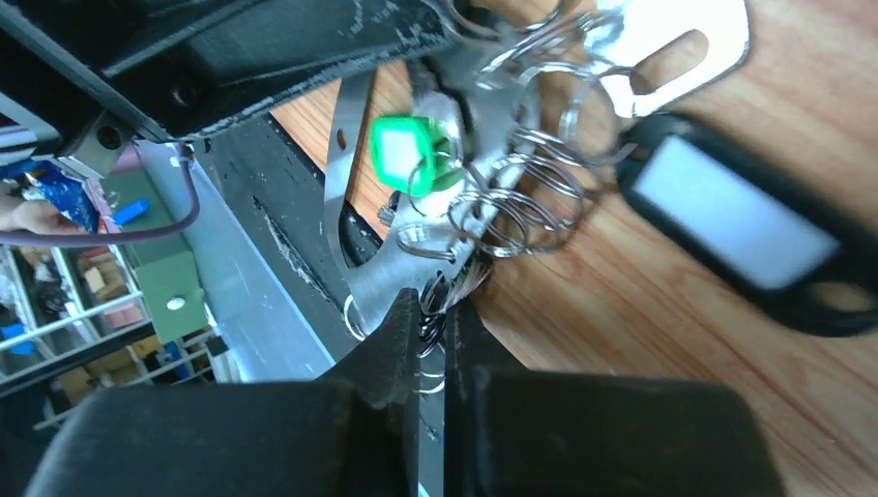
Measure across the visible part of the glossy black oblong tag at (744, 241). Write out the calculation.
Actual size: about 2.0 cm
Opposite edges: (720, 277), (787, 177)
Size in the image = sqrt((787 - 720)^2 + (277 - 177)^2) = 120 px
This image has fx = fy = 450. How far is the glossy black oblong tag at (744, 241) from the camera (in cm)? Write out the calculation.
Depth = focal length * actual size / size in the image = 450 * 2.0 / 120 = 7.5 cm
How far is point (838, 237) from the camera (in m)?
0.065
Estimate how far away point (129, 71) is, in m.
0.102
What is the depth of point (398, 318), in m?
0.110
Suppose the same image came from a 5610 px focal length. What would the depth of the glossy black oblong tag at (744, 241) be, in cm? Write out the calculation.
Depth = focal length * actual size / size in the image = 5610 * 2.0 / 120 = 93.5 cm
